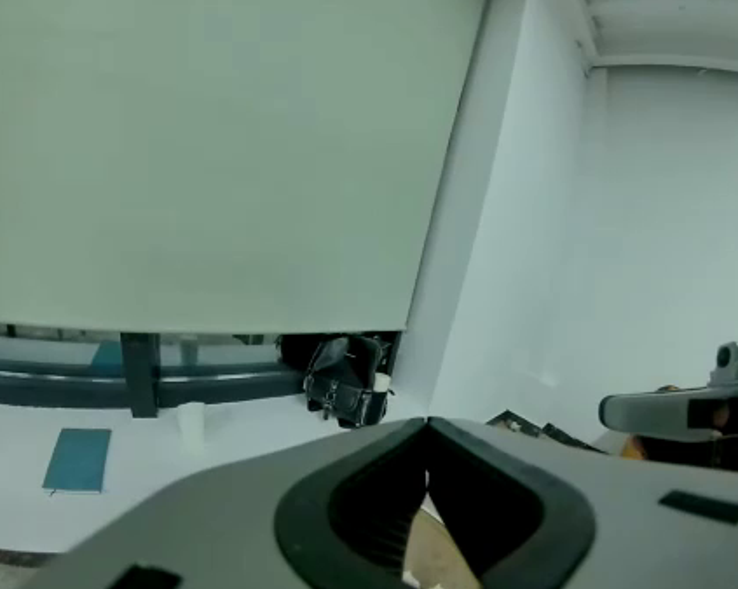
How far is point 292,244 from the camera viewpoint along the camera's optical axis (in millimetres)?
731

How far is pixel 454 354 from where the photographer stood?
3.193 feet

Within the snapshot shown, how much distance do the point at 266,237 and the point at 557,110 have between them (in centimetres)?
150.6

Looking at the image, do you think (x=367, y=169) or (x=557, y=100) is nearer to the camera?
(x=367, y=169)

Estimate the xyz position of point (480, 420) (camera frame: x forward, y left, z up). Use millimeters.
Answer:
(1323, -611, -732)

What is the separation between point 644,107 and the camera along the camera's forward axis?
0.904 meters

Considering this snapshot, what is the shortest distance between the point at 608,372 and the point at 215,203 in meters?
1.970

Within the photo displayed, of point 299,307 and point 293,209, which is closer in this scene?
point 293,209

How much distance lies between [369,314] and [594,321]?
137.0 centimetres

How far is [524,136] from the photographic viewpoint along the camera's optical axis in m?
0.871

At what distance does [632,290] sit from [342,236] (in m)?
1.595

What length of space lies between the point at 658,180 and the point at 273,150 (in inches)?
77.16

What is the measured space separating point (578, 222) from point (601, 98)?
973mm

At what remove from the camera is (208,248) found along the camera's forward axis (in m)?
0.616

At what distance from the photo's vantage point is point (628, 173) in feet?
3.420

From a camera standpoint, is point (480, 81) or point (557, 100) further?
point (557, 100)

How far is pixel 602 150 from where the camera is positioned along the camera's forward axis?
1161 millimetres

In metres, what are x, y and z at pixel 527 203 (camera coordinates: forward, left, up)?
(1.006, -0.697, 0.422)

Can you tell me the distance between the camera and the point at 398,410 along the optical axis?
38.67 inches

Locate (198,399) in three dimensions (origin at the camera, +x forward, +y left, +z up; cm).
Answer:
(78.8, 56.7, -33.5)

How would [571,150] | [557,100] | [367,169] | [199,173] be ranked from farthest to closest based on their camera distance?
[571,150]
[557,100]
[367,169]
[199,173]

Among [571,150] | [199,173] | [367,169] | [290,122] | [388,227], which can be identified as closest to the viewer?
[199,173]

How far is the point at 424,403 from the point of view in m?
1.003
